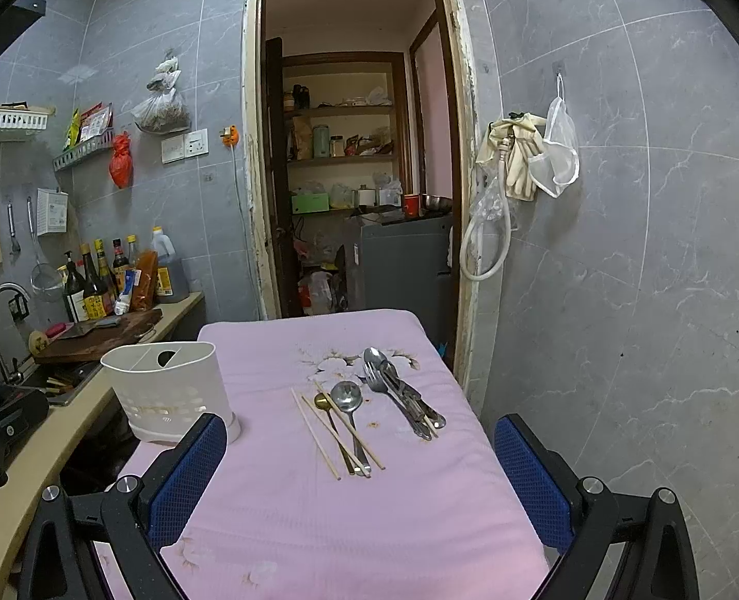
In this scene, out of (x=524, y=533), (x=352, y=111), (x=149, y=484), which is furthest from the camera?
(x=352, y=111)

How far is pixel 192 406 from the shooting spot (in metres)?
0.326

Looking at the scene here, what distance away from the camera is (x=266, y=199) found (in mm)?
958

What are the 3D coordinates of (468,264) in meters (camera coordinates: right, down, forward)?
(0.348, -0.128, 1.075)

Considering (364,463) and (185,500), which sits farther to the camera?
(364,463)

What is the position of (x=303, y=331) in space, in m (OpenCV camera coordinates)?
(-0.139, 0.067, 0.655)

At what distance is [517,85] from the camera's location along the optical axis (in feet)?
2.489

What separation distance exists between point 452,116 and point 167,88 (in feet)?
3.176

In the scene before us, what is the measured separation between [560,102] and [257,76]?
0.888 meters

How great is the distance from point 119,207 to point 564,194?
1.387 metres

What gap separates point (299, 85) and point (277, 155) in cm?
75.9

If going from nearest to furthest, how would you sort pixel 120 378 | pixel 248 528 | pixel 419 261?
1. pixel 248 528
2. pixel 120 378
3. pixel 419 261

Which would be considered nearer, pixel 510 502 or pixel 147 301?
pixel 510 502

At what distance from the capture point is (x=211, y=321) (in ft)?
3.327

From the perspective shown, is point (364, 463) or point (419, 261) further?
point (419, 261)

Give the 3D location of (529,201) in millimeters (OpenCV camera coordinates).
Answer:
(489, -308, 854)

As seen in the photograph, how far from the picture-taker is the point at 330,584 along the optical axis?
0.184m

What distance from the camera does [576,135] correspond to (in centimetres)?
57.4

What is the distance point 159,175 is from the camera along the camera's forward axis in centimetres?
82.3

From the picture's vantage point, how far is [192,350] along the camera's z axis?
364mm

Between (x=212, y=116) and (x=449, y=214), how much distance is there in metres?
1.091

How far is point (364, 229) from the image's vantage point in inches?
53.03

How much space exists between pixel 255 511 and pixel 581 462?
80.5 cm
